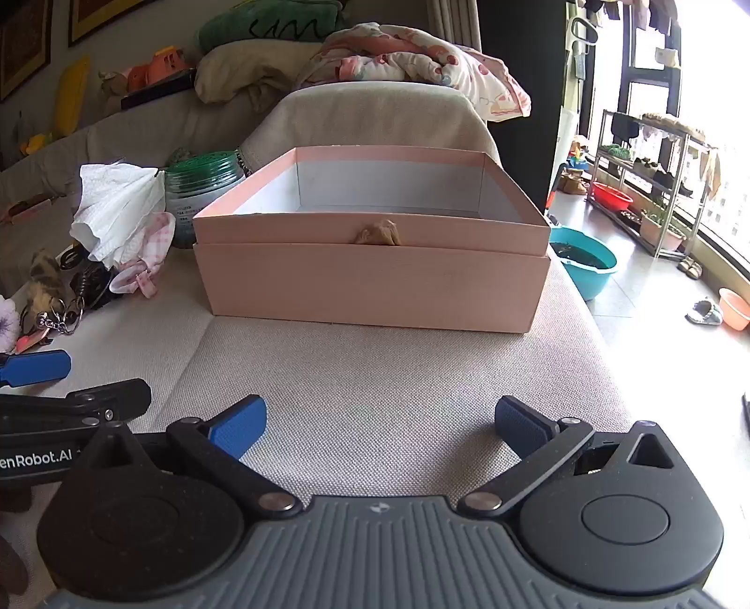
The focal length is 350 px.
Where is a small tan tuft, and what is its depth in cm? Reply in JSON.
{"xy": [377, 232], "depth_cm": 16.6}
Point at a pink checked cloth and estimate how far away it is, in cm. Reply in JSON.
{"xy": [149, 254], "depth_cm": 22.0}
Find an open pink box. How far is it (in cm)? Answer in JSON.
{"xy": [375, 285], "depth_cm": 18.4}
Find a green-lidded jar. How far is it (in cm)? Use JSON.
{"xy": [198, 196], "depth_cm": 23.4}
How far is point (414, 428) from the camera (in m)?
0.147
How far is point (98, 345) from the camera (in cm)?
18.3
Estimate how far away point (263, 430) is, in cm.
12.5
